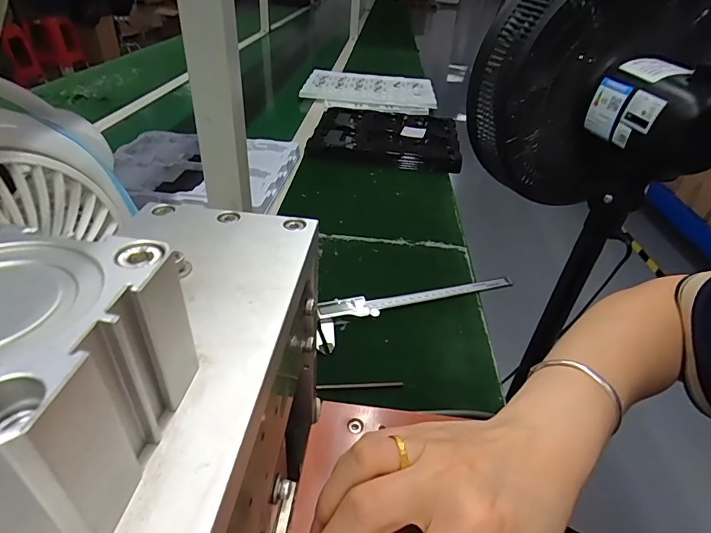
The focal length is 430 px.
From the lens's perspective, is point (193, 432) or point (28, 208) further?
point (28, 208)

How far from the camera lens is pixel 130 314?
8.5 centimetres

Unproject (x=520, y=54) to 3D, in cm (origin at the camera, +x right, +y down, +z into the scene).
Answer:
(21.5, -27.7, 55.8)

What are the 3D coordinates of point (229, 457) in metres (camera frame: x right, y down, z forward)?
(-0.030, 0.046, 0.102)

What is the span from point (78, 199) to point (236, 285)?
0.821 ft

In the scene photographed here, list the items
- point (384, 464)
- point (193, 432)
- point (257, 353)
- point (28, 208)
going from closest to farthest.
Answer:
point (193, 432), point (257, 353), point (384, 464), point (28, 208)

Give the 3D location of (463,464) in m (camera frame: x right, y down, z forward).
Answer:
(0.048, 0.088, 0.191)

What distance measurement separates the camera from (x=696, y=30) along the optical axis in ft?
1.883

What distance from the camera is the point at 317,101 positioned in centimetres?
116.0

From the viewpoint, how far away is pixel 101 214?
13.74 inches

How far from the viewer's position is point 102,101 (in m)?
1.062

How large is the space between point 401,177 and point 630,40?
0.406 metres

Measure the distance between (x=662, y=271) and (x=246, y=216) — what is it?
8.099 feet

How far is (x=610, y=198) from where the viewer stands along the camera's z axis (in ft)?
1.933

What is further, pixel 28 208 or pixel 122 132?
pixel 122 132

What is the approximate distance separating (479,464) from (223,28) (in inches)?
15.94

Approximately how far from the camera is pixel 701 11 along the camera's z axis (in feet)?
1.810

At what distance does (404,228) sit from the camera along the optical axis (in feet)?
2.138

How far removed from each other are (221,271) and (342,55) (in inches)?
90.70

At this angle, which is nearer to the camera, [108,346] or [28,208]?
[108,346]

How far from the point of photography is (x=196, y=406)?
0.113m

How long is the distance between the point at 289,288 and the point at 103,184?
27.7 cm

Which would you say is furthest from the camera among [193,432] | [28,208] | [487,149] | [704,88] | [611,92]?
[487,149]
